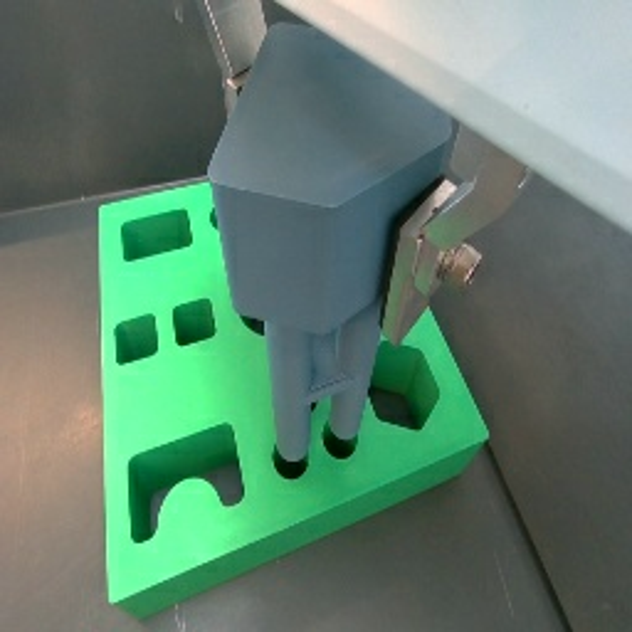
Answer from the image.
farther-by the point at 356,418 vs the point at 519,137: 14.1 centimeters
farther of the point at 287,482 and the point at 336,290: The point at 287,482
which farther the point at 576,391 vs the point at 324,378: The point at 576,391
